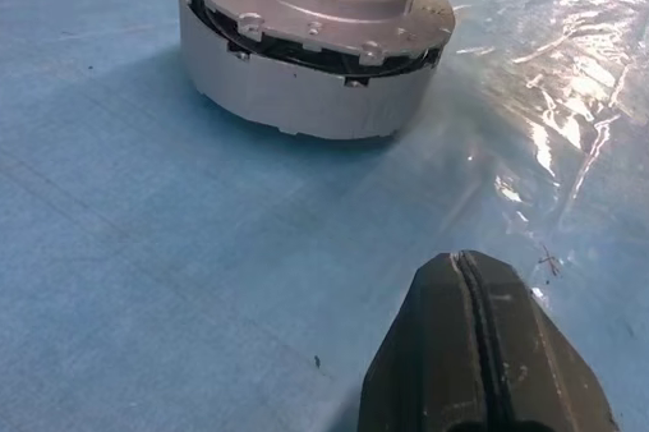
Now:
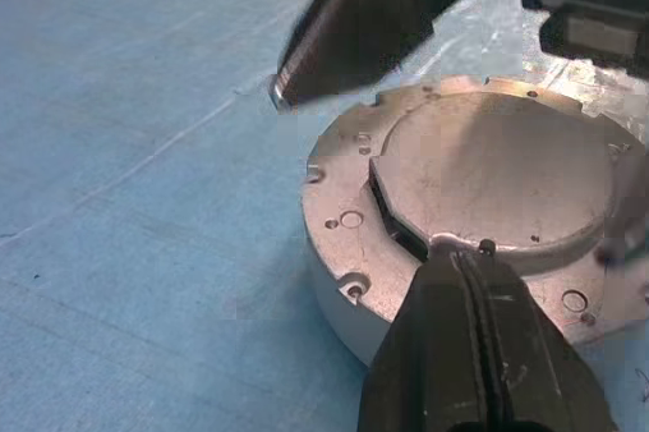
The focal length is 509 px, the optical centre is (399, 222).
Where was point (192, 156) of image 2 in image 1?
hidden
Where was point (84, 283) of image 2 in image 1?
[125, 81]
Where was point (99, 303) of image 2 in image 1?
[135, 97]
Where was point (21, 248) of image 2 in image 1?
[75, 46]
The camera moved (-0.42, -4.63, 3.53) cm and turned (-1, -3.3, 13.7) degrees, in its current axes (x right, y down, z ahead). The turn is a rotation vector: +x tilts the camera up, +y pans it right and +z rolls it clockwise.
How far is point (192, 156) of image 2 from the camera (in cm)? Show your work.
Match in image 1: hidden, so can't triangulate
Depth by eye ≈ 18.7 cm
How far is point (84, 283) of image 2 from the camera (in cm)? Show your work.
Match in image 1: (125, 81)
Lens distortion: small
With the camera's turn undone = (125, 81) rotated by (1, 3.3, -13.7) degrees = (135, 140)
Shift in y = 140 − 283 = -143 px
Pixels from centre = 140 − 222 = -82 px
Depth = (focal length × move down − pixels from centre × move ahead) ÷ shift = (509 × (-4.63) − (-82) × 3.53) ÷ (-143) = (-2356.67 − (-289.46)) ÷ (-143) = -2067.21 ÷ (-143) = 14.5 cm
